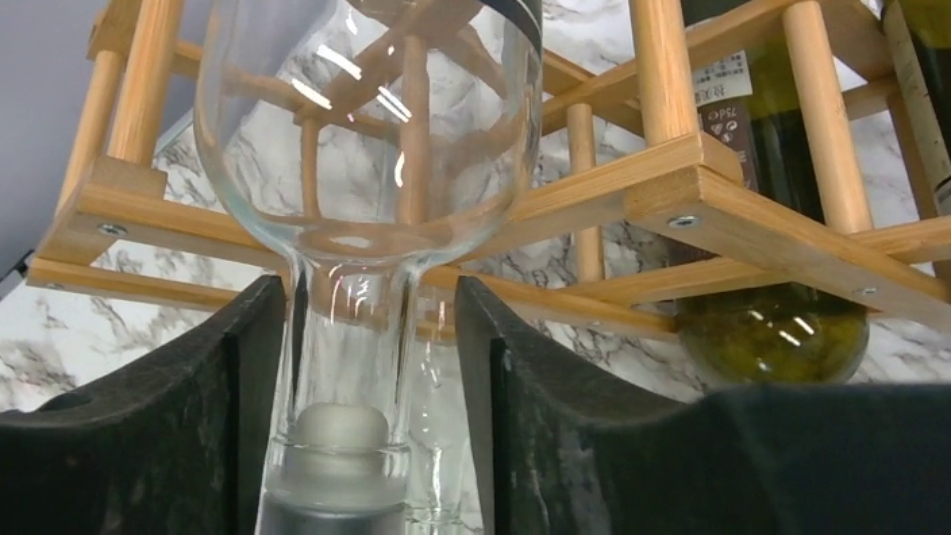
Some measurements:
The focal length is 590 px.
Operator: How far left/right must the TCP travel to sit in line with the white label at column 722, row 81? Answer in a sentence.
Robot: With respect to the gripper tips, the lateral displacement of the white label at column 722, row 81 is 158 mm right.
Operator: Which is closer to the gripper's fingertips, the bottle at column 778, row 333 or the light-brown wooden lattice wine rack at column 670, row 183? Answer in a sentence.
Robot: Out of the bottle at column 778, row 333 and the light-brown wooden lattice wine rack, the TCP is closer to the light-brown wooden lattice wine rack.
